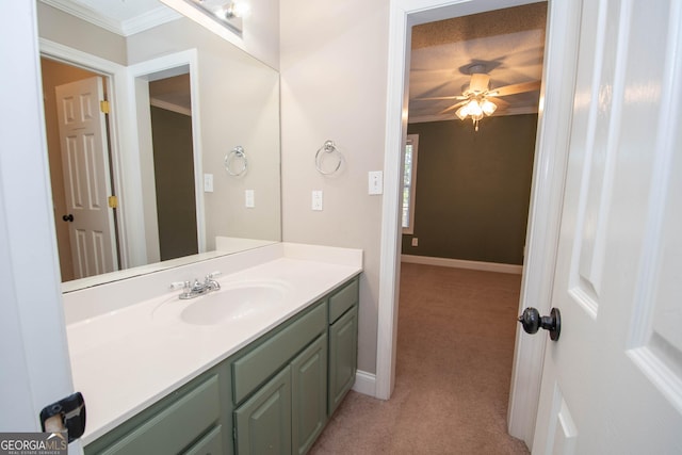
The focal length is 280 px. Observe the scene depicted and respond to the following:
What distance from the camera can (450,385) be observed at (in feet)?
6.23

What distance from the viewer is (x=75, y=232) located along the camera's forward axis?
3.23ft

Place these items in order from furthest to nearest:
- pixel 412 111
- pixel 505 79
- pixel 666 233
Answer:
pixel 412 111, pixel 505 79, pixel 666 233

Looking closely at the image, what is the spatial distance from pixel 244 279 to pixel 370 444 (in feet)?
3.47

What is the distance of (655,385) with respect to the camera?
0.99 feet

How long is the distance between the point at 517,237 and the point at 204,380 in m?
4.71

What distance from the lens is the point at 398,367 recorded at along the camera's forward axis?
6.86 feet

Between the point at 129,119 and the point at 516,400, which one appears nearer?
the point at 129,119

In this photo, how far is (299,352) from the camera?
1.16 metres

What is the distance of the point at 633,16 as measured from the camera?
0.40 m

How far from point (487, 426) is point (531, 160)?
379cm

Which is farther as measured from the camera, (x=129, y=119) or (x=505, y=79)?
(x=505, y=79)

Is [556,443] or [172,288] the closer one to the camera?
[556,443]

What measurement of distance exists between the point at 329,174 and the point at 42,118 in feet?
4.75

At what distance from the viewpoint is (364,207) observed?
5.50 feet

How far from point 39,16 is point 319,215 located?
1.36 m

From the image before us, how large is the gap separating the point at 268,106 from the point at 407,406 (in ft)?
6.79

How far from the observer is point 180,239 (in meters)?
1.38

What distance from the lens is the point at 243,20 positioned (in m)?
1.56

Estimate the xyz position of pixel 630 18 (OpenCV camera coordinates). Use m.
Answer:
(0.42, -0.30, 0.41)

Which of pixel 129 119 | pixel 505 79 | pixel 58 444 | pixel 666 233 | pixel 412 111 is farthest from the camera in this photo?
pixel 412 111

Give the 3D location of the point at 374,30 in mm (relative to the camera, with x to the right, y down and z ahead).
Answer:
(185, -1088, 1549)

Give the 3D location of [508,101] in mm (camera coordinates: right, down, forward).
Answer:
(2272, -1702, 3797)
